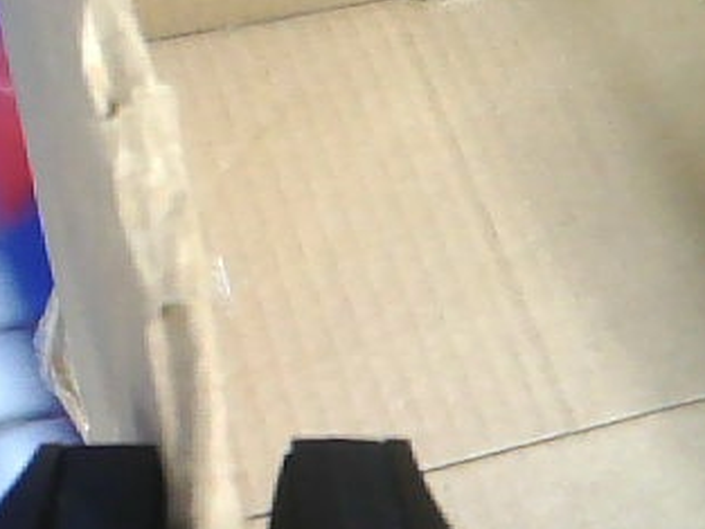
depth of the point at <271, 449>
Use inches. 11.4 inches.
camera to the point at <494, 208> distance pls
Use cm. 34.5 centimeters.
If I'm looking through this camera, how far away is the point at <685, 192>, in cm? 35.9 centimeters.
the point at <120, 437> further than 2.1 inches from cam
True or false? True.
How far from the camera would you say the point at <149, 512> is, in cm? 9.4 centimeters.
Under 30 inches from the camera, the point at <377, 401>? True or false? True.
